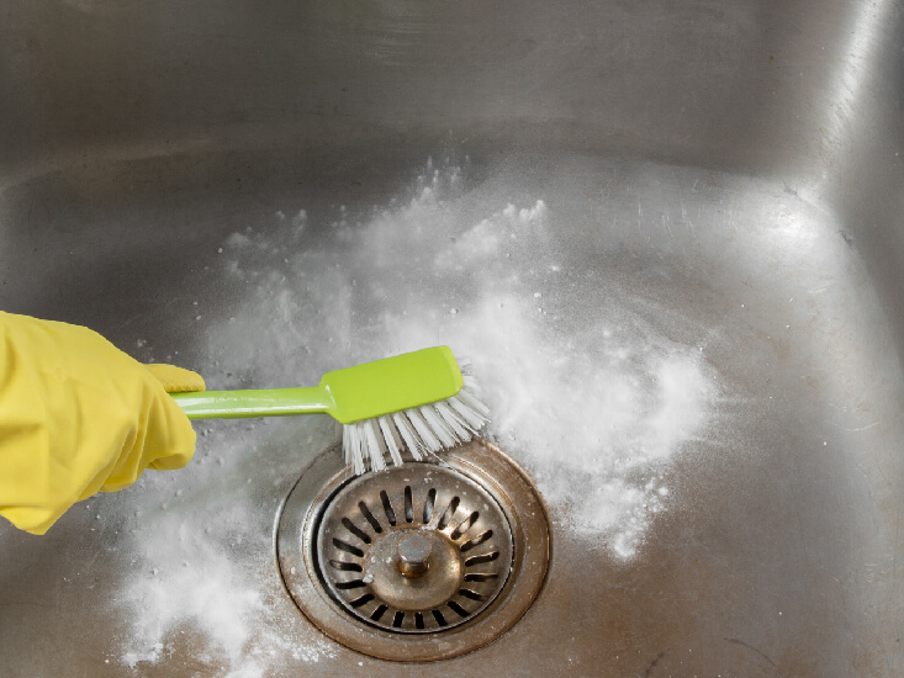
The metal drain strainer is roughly 0.120 metres across.
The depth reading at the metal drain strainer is 0.558 metres.
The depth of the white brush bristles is 0.590 metres.
